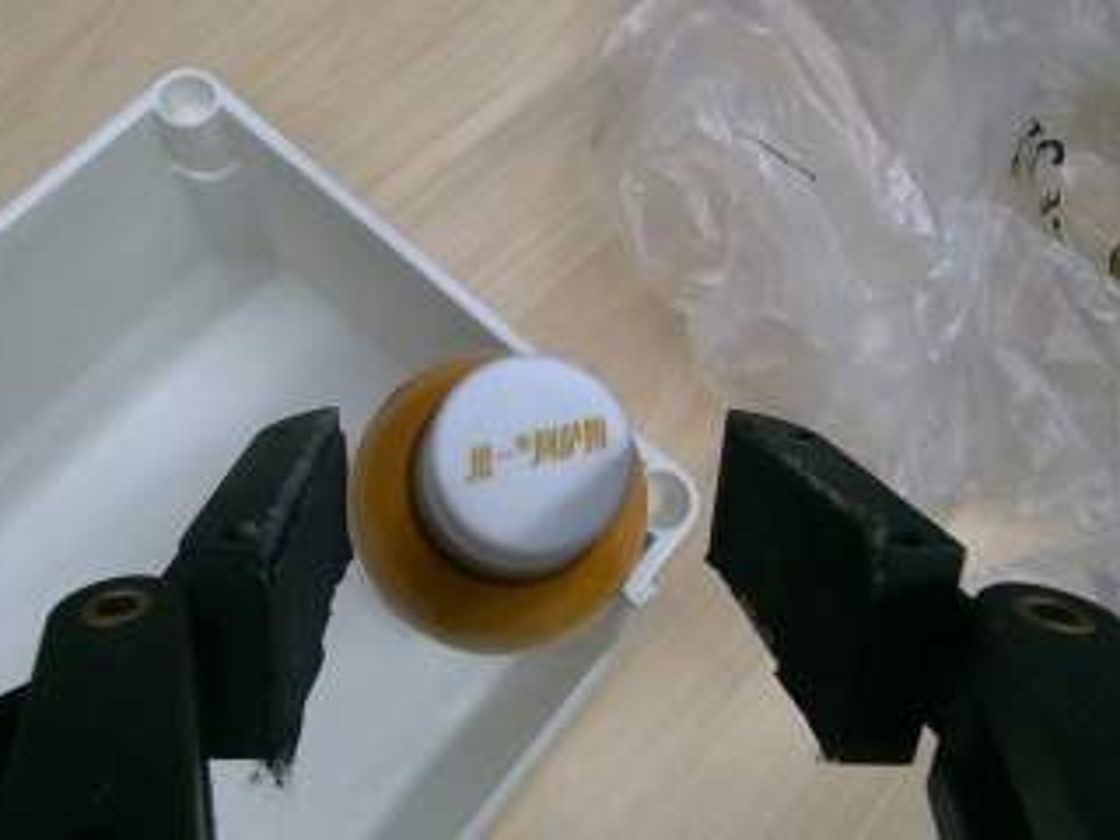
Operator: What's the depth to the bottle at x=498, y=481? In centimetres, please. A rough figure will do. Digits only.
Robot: 11
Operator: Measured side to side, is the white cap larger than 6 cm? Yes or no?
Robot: no
